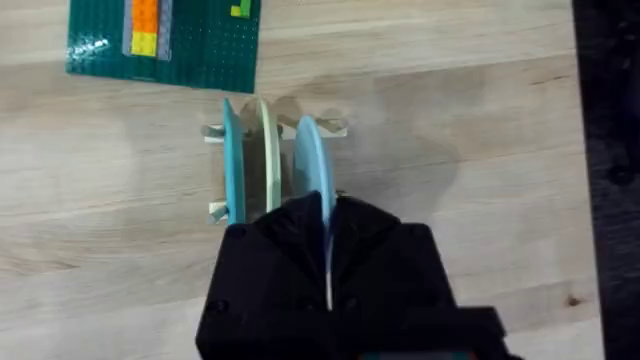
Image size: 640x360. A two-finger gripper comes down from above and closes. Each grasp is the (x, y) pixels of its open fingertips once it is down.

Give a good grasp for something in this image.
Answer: [[226, 100], [245, 211]]

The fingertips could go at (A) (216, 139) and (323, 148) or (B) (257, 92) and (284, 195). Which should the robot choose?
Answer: B

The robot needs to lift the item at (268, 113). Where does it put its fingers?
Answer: [[250, 145], [295, 140]]

